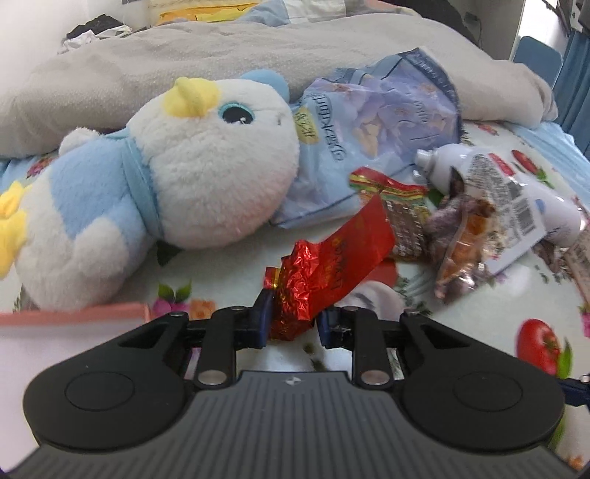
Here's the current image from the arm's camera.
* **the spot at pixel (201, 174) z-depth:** 14 cm
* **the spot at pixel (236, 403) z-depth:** 5 cm
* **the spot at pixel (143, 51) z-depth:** 30 cm
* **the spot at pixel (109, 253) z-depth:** 11 cm
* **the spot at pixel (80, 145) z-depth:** 13 cm
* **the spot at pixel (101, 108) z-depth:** 25 cm
